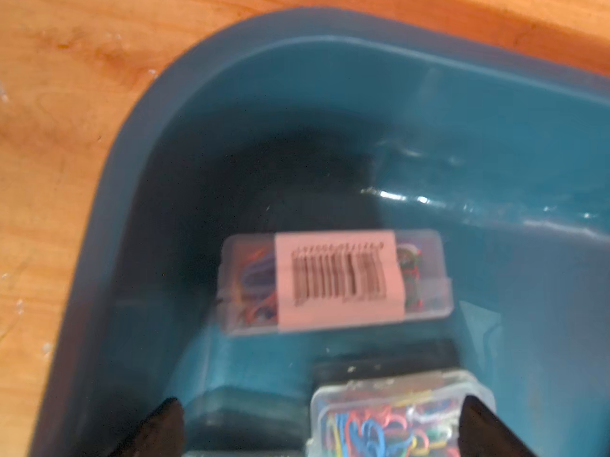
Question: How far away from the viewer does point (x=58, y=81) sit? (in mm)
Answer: 136

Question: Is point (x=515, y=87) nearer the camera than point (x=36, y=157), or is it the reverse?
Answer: point (x=515, y=87)

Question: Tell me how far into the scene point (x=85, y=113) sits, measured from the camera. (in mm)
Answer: 136

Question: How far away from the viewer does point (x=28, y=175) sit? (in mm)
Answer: 132

